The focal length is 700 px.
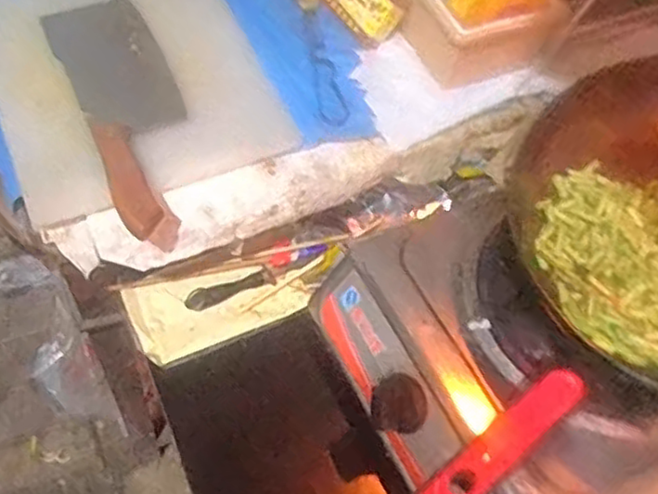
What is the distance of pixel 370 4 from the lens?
72.3 cm

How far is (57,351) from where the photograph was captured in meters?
1.092

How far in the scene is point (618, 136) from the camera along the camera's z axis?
655 mm

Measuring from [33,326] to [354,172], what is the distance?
99.3 cm

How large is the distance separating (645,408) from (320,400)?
0.282 metres

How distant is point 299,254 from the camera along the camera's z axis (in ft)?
2.512

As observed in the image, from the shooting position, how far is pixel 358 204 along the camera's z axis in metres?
0.792

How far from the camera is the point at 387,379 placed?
2.039 ft

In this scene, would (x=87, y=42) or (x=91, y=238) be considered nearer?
(x=91, y=238)

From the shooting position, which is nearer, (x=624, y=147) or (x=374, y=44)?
(x=624, y=147)

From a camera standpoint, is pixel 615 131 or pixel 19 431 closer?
pixel 615 131

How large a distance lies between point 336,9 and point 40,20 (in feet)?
0.993

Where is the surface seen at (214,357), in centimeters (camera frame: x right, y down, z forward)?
(-11.6, 11.2, 70.3)

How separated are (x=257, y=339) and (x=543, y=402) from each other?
0.333 meters

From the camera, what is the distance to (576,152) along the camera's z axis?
66.5 centimetres

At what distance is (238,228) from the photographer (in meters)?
0.657

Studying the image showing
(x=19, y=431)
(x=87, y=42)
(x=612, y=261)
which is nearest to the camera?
(x=612, y=261)

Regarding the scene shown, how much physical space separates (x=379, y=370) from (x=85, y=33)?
44.3 centimetres

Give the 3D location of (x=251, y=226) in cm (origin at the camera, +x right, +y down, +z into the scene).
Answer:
(-7.4, -2.0, 66.8)

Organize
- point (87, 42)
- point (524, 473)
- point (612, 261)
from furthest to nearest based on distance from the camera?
point (87, 42), point (612, 261), point (524, 473)

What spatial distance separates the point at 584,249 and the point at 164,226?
365mm

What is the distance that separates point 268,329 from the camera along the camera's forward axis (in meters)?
0.722

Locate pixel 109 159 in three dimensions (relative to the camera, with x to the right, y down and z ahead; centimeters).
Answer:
(-20.0, -8.0, 63.0)
